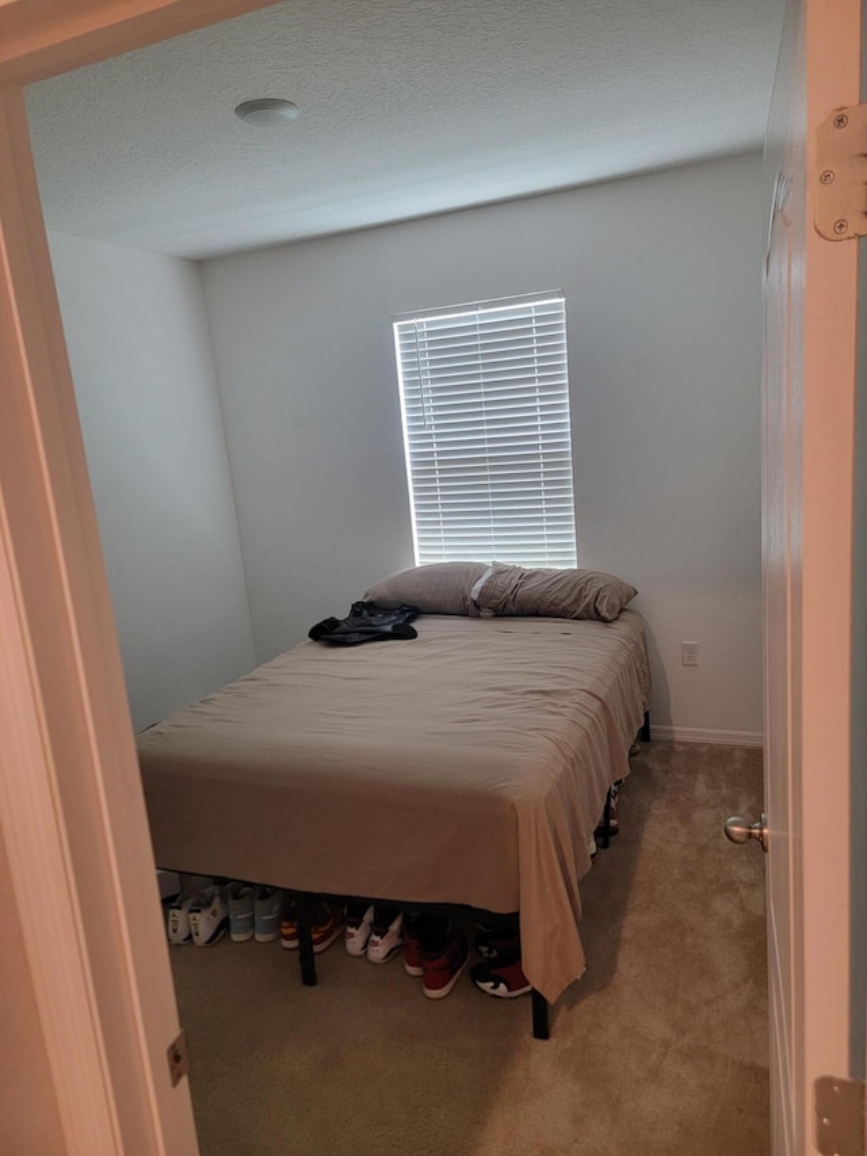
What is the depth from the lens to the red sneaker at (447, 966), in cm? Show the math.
Opposite edges: (459, 933), (427, 998)
Physical size across the line of sight ≈ 20.4 cm
Size in pixels = √((459 - 427)² + (998 - 933)²) = 72 px
Focal length ≈ 780 px
Depth = focal length × physical size / size in pixels = 780 × 20.4 / 72 = 221.0 cm
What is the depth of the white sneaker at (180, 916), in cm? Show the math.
Opposite edges: (177, 895), (179, 946)
Physical size across the line of sight ≈ 16.3 cm
Size in pixels = √((179 - 177)² + (946 - 895)²) = 51 px
Depth = focal length × physical size / size in pixels = 780 × 16.3 / 51 = 249.3 cm
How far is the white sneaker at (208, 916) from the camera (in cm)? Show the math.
Opposite edges: (205, 889), (210, 946)
Physical size across the line of sight ≈ 18.4 cm
Size in pixels = √((210 - 205)² + (946 - 889)²) = 57 px
Depth = focal length × physical size / size in pixels = 780 × 18.4 / 57 = 251.8 cm
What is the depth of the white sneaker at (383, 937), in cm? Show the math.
Opposite edges: (401, 912), (370, 962)
Physical size across the line of sight ≈ 17.7 cm
Size in pixels = √((401 - 370)² + (962 - 912)²) = 59 px
Depth = focal length × physical size / size in pixels = 780 × 17.7 / 59 = 234.0 cm
